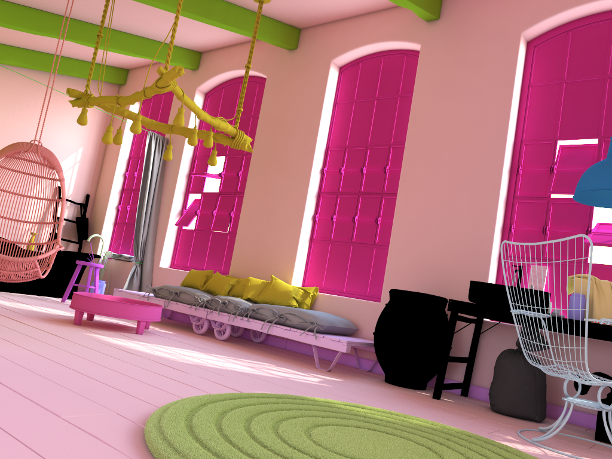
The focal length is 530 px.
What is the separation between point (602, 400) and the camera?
369 cm

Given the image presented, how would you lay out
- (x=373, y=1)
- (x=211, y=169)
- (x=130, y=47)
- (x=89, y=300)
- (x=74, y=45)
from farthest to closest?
(x=211, y=169)
(x=74, y=45)
(x=130, y=47)
(x=373, y=1)
(x=89, y=300)

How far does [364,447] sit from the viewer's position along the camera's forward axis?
2.18 m

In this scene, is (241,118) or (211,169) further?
(211,169)

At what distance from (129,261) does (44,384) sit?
6468 millimetres

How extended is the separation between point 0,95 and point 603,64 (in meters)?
8.15

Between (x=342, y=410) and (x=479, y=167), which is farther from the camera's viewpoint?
(x=479, y=167)

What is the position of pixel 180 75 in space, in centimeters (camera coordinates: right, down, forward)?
(-106, -135, 446)

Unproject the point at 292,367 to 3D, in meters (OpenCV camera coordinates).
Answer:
(-0.12, 1.17, 4.69)

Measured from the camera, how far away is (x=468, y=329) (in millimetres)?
4915

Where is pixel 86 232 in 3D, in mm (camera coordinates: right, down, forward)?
(-3759, -48, 9072)

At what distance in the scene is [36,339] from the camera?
12.4 ft

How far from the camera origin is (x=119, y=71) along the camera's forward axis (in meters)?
9.48

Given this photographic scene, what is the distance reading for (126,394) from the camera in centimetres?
261

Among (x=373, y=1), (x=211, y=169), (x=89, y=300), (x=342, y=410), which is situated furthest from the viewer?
(x=211, y=169)

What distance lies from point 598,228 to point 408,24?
305 centimetres

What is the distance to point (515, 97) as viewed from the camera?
16.9ft

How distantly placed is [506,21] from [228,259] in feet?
14.6

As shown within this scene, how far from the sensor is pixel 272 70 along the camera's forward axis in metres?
7.26

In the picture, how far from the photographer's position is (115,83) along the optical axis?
9525mm

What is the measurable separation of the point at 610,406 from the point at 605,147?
2511mm

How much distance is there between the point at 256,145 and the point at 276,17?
163 cm

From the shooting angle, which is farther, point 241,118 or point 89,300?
point 241,118
